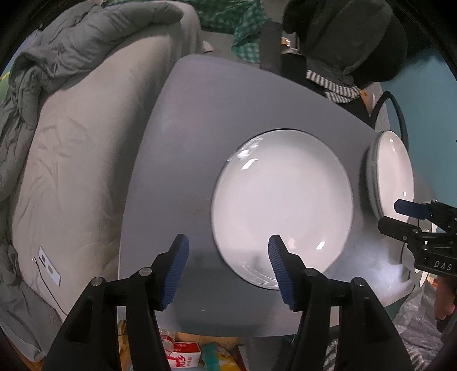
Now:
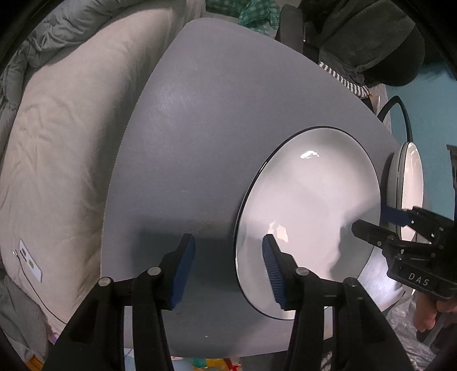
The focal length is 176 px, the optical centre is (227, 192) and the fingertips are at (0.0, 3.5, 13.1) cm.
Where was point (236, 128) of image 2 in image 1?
[218, 139]
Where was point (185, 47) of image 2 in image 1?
[178, 82]
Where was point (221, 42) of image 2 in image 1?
[206, 75]
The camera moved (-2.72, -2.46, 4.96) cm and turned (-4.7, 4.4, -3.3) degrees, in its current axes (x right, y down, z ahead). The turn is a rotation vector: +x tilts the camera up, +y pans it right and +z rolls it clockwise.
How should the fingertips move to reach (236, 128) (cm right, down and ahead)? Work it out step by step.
Same point in image 1: (218, 139)
Lens distortion: small
Corrected for the turn = (218, 139) rotated by (4.7, -4.4, 3.3) degrees = (208, 122)
Parallax in x = 208 - 236 = -28 px
Pixels from centre = 208 - 227 = -19 px
Depth = (focal length * move right - pixels from centre * move ahead) / parallax = (176 * (-2.72) - (-19) * 4.96) / (-28) = (-478.72 - (-94.24)) / (-28) = -384.48 / (-28) = 13.7 cm
Right of the camera: about 0.7 cm
Down from the camera: about -5.3 cm
From the fingertips = (right, down, depth) - fingertips = (0.7, -5.3, 13.7) - (0.0, 3.5, 13.1) = (0.7, -8.8, 0.6) cm
Between the fingers? no
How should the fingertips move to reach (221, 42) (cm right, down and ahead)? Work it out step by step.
Same point in image 1: (206, 75)
Lens distortion: too large to triangulate
Depth: about 12.3 cm
Right of the camera: about -0.6 cm
Down from the camera: about -14.3 cm
From the fingertips = (right, down, depth) - fingertips = (-0.6, -14.3, 12.3) - (0.0, 3.5, 13.1) = (-0.6, -17.8, -0.8) cm
Between the fingers? no
